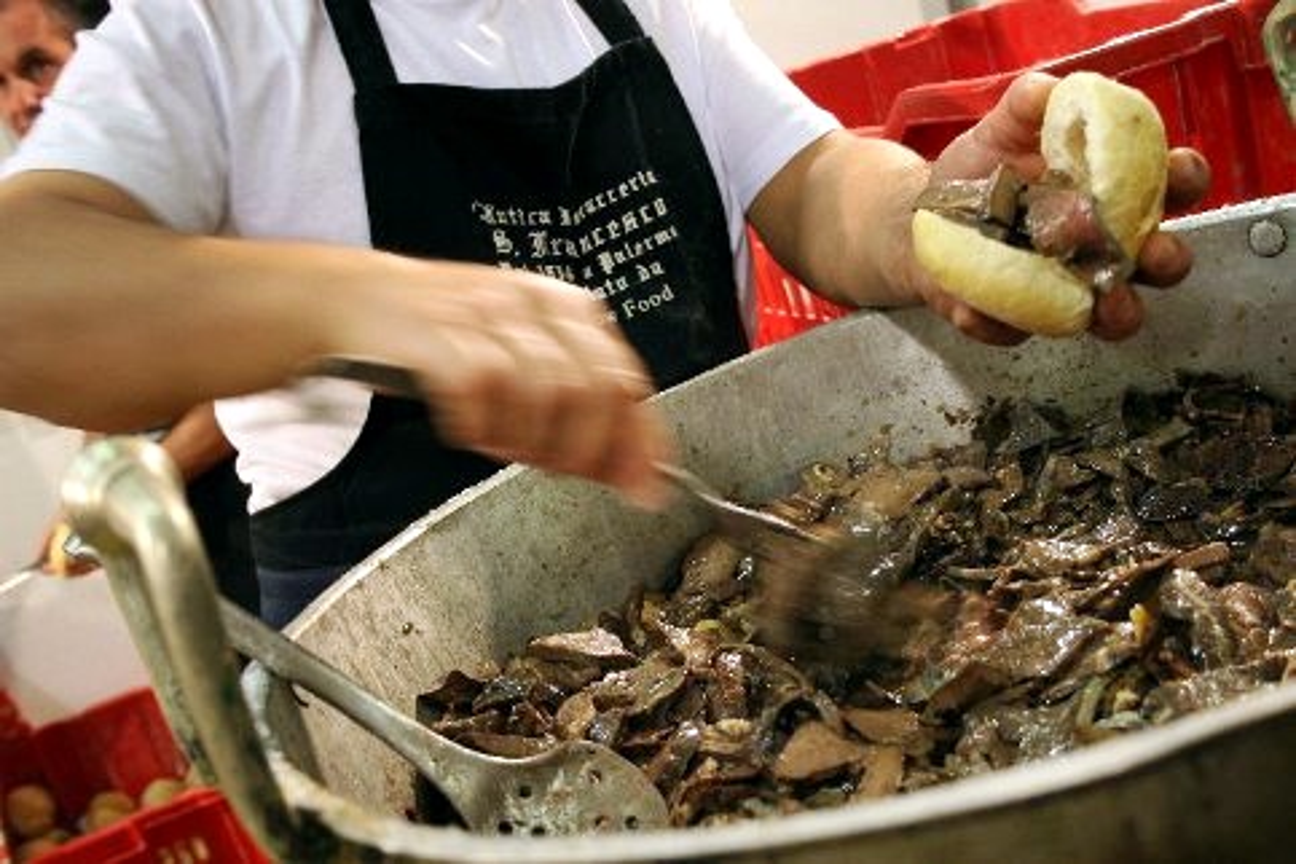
Is the round bread roll at (1096,167) at less than 20 inches from the camera? -> No
Is pixel (994,489) at less than 100 inches from the camera? -> Yes
Is pixel (1278,240) at less than 20 inches from the camera? -> No
Is pixel (1219,406) at less than 90 inches from the camera? -> Yes
Is pixel (1090,376) at less than 18 inches from the camera? -> No
